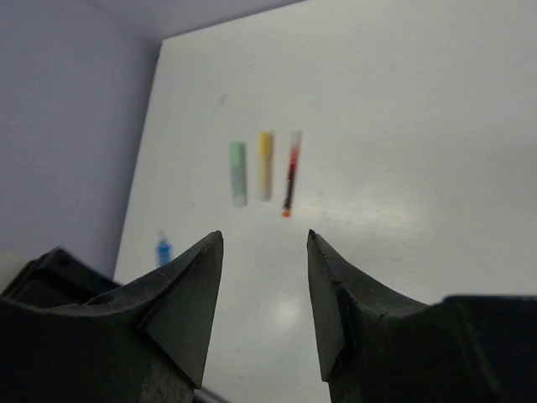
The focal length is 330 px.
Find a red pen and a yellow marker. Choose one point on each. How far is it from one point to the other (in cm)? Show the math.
Red pen: at (297, 134), depth ≈ 54.2 cm
Yellow marker: at (265, 136), depth ≈ 56.0 cm
Offset in the image plane ≈ 5.3 cm
Depth offset = 56.0 − 54.2 = 1.8 cm
Straight-line distance = √(offset in the image plane² + depth offset²) = √(5.3² + 1.8²) = 5.6 cm
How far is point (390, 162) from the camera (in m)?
0.451
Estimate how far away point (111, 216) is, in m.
0.791
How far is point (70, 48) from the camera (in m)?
0.684
